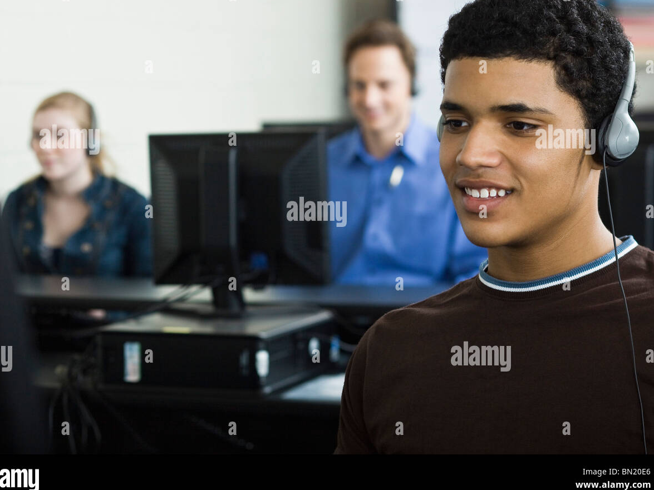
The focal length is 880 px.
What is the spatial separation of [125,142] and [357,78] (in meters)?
1.16

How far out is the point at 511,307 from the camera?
113cm

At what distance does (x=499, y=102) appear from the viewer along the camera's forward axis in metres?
1.12

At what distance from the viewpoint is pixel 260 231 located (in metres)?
2.19

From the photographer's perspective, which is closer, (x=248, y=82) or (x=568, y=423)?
(x=568, y=423)

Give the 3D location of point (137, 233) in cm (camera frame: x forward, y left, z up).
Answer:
(309, 67, 4)

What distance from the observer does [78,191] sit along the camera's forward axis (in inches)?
123

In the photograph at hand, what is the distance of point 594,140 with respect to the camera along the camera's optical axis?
114cm

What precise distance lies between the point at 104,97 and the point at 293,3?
1341 millimetres

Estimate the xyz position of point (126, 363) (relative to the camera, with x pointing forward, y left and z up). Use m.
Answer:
(2.08, 0.47, -0.28)

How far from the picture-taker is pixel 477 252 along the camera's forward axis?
116 inches

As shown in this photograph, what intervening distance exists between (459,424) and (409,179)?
85.3 inches

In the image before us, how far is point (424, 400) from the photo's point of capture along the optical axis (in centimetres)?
113

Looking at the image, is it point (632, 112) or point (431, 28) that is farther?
point (431, 28)

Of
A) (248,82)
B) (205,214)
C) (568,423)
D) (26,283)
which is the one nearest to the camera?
(568,423)

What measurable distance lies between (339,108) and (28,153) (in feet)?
6.76

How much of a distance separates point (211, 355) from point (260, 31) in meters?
2.87

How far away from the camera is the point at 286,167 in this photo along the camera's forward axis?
215 cm

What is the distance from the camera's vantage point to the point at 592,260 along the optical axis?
1143mm

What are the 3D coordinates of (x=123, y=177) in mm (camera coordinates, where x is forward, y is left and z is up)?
(3905, 907, 300)

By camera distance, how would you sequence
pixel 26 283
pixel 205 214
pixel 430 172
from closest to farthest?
pixel 205 214 → pixel 26 283 → pixel 430 172

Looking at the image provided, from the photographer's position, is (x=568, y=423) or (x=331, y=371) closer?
(x=568, y=423)

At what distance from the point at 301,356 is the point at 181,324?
299 mm
